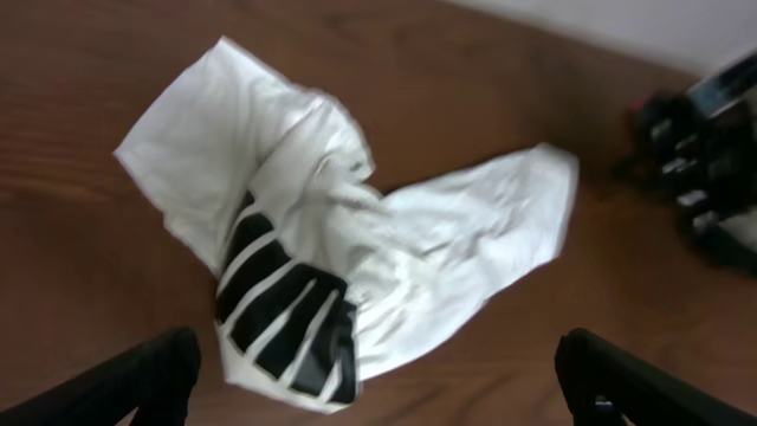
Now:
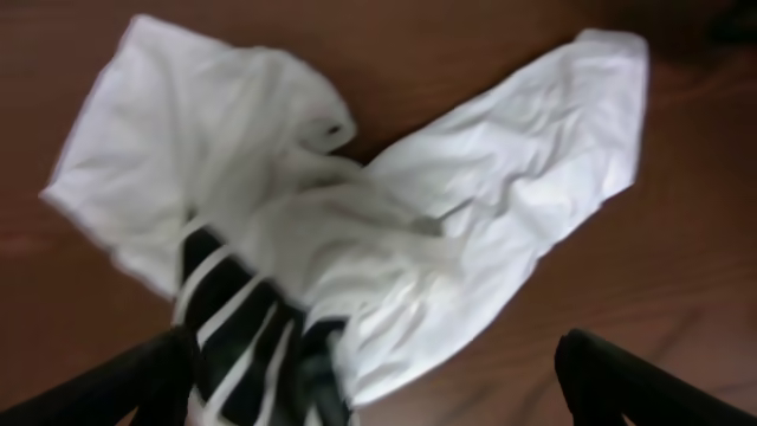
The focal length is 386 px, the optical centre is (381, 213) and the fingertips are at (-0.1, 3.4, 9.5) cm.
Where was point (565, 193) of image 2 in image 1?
[512, 254]
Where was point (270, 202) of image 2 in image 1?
[305, 208]
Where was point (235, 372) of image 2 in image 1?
[274, 327]
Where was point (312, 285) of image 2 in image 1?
[351, 270]
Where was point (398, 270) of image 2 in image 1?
[398, 279]
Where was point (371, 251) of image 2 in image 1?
[385, 260]
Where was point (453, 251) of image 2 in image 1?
[435, 276]
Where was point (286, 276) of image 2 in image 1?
[324, 262]
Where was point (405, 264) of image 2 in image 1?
[404, 276]
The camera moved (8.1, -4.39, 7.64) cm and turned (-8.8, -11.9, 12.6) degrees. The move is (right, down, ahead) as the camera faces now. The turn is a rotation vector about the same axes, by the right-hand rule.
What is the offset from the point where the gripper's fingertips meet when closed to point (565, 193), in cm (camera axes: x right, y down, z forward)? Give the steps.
In image 1: (512, 254)
Lens distortion: small
With the camera's turn undone = (512, 254) rotated by (8.8, 11.9, -12.6) degrees = (609, 154)
Disparity in x = 609 - 565 = 44 px
Pixels from centre = 609 - 381 = 228 px
Depth = (focal length * move right - pixels from centre * move ahead) / disparity = (386 * 8.1 - 228 * 7.64) / 44 = (3126.6 - 1741.92) / 44 = 1384.68 / 44 = 31.5 cm
Right of the camera = (x - centre x) * depth / focal length = (565 - 381) * 31.5 / 386 = 15.0 cm
Down from the camera = (y - centre y) * depth / focal length = (193 - 213) * 31.5 / 386 = -1.6 cm
From the fingertips = (right, down, depth) - fingertips = (15.0, -1.6, 31.5) - (-0.1, 3.4, 9.5) = (15.1, -5.0, 22.0) cm
Between the fingers? no
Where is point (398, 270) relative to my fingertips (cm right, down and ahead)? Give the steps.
In image 1: (398, 279)
Lens distortion: small
With the camera's turn undone = (398, 279) rotated by (8.8, 11.9, -12.6) degrees = (487, 206)
Disparity in x = 487 - 398 = 89 px
Pixels from centre = 487 - 381 = 106 px
Depth = (focal length * move right - pixels from centre * move ahead) / disparity = (386 * 8.1 - 106 * 7.64) / 89 = (3126.6 - 809.84) / 89 = 2316.76 / 89 = 26.0 cm
Right of the camera = (x - centre x) * depth / focal length = (398 - 381) * 26.0 / 386 = 1.1 cm
Down from the camera = (y - centre y) * depth / focal length = (270 - 213) * 26.0 / 386 = 3.8 cm
From the fingertips = (right, down, depth) - fingertips = (1.1, 3.8, 26.0) - (-0.1, 3.4, 9.5) = (1.2, 0.4, 16.5) cm
Between the fingers? no
